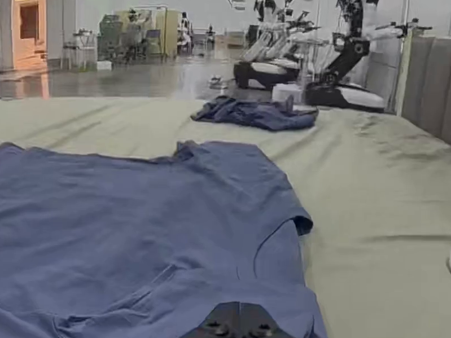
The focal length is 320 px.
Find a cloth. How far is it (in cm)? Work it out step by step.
Location: (265, 115)
Opposite edges: (199, 110), (316, 117)
Size in the image = √((316 - 199)² + (117 - 110)²) = 117 px
Real size ≈ 35.0 cm
Distance = focal length · real size / size in the image = 320 · 35.0 / 117 = 95.7 cm
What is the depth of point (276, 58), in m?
4.568
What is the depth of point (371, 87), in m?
4.068
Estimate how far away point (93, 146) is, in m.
0.662
